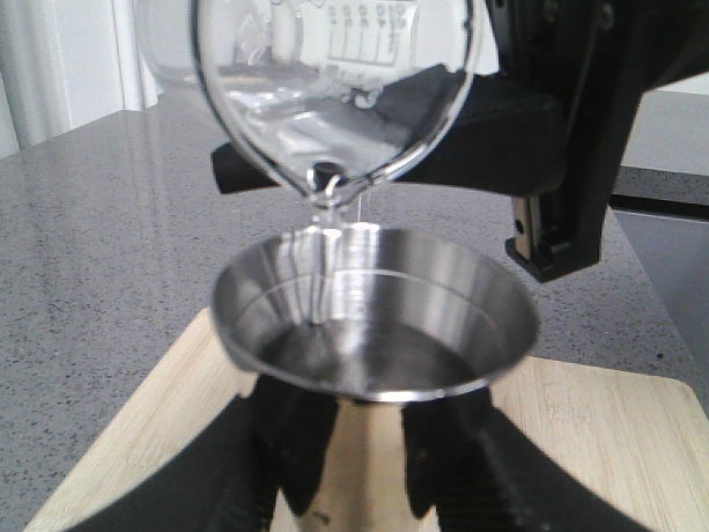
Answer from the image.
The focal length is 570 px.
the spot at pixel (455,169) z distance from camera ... 12 centimetres
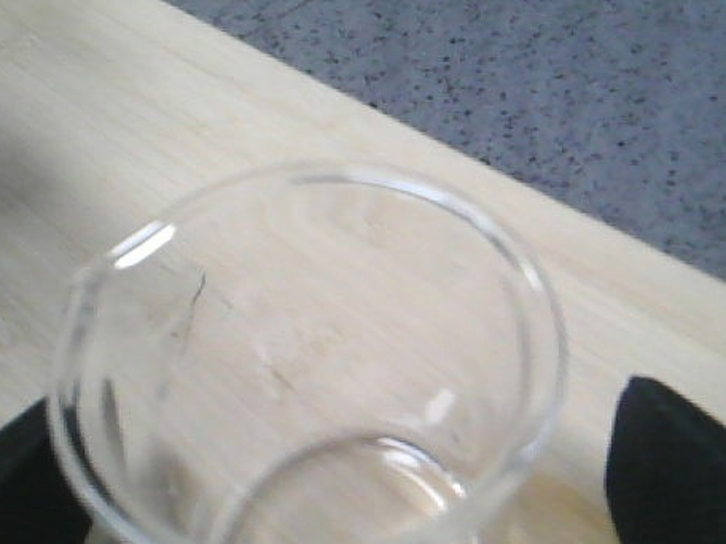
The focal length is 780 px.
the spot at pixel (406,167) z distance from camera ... 18 centimetres
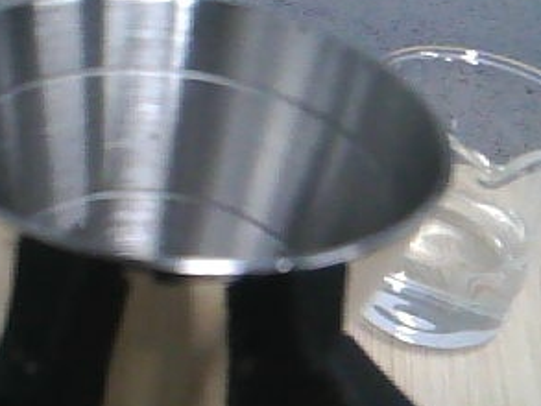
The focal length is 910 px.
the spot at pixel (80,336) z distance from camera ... 7 centimetres
